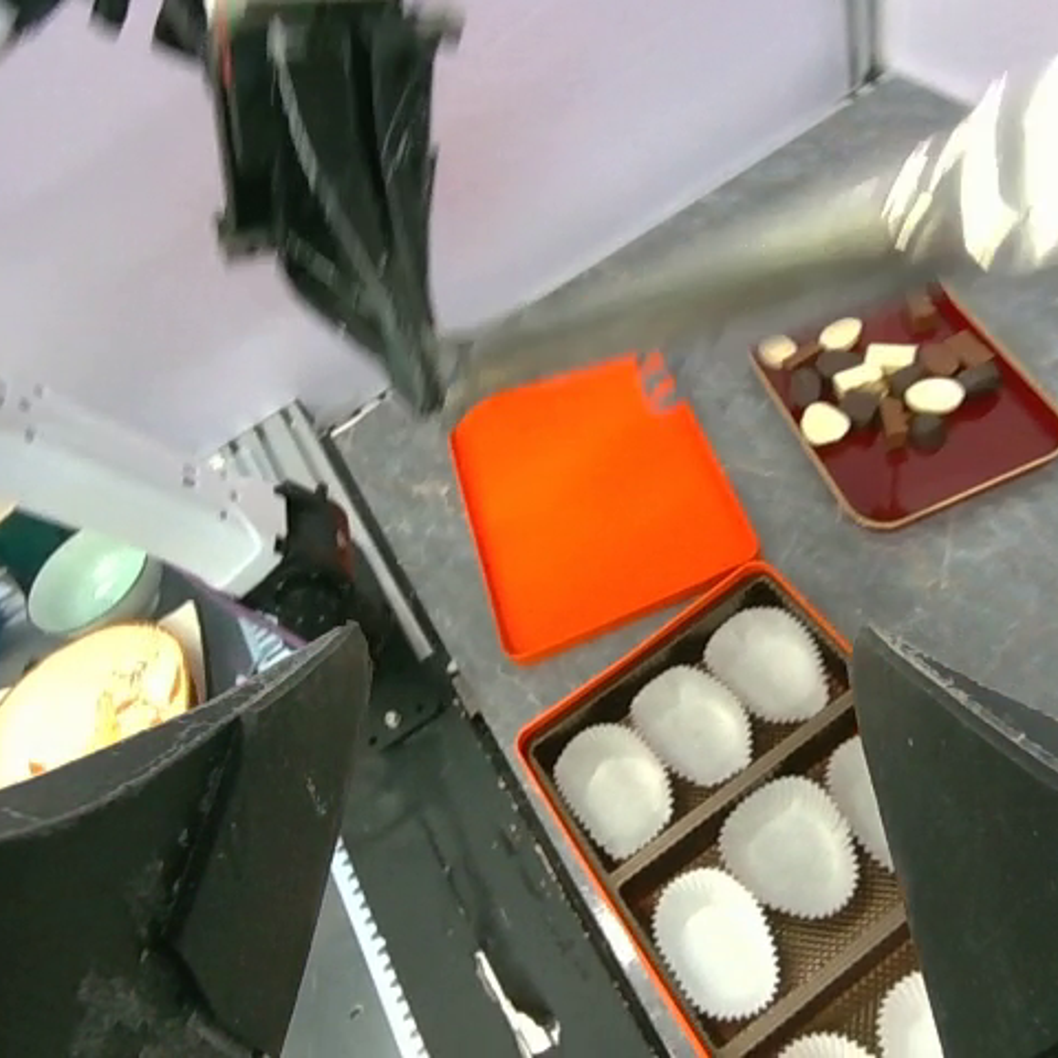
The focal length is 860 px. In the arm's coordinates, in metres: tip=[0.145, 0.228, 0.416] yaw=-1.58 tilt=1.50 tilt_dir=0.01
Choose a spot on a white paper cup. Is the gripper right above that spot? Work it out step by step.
White paper cup: pixel (691, 717)
Spot straight below the gripper: (804, 979)
Gap right in the image ≈ -0.051 m
Gap up in the image ≈ 0.153 m
Image right, in the arm's axes = (cos(yaw), sin(yaw)) = (cos(-1.58), sin(-1.58)) = (-0.009, -1.000)
Image up, in the arm's axes = (-sin(yaw), cos(yaw)) = (1.000, -0.009)
Move = gap right · image right + gap up · image up = -0.051 · (-0.009, -1.000) + 0.153 · (1.000, -0.009) = (0.153, 0.050) m
Goal = tip + move = (0.145, 0.228) + (0.153, 0.050) = (0.298, 0.278) m
Distance to move = √(0.153² + 0.050²) = 0.161 m
Lined up (within 0.02 m)? 0.161 ≥ 0.02, so no
